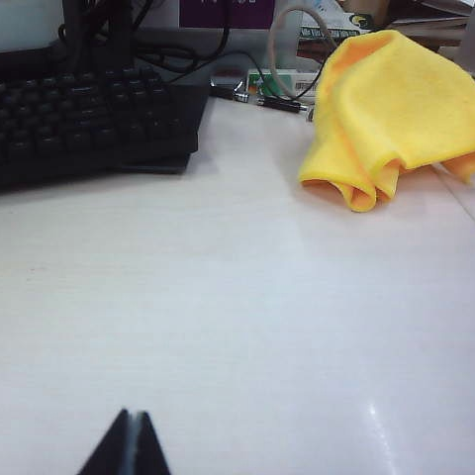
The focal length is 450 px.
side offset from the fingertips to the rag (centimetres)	18.3 right
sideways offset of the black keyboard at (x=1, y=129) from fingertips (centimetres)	14.8 left
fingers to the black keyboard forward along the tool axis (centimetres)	32.5
